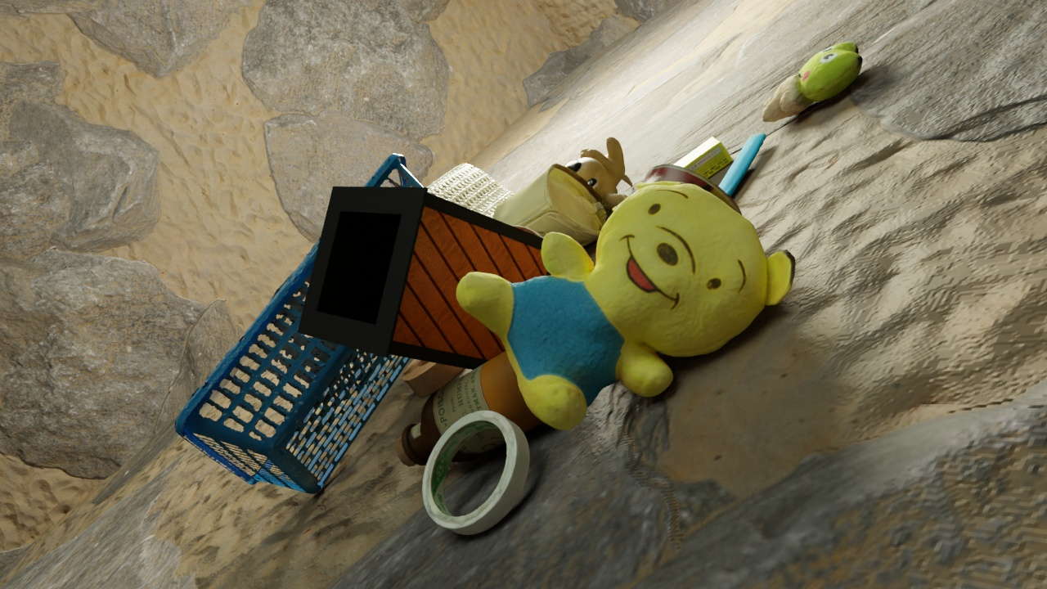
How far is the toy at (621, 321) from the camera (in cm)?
55.7
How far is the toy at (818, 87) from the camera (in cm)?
83.3
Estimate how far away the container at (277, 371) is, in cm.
84.1
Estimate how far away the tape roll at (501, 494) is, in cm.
56.9
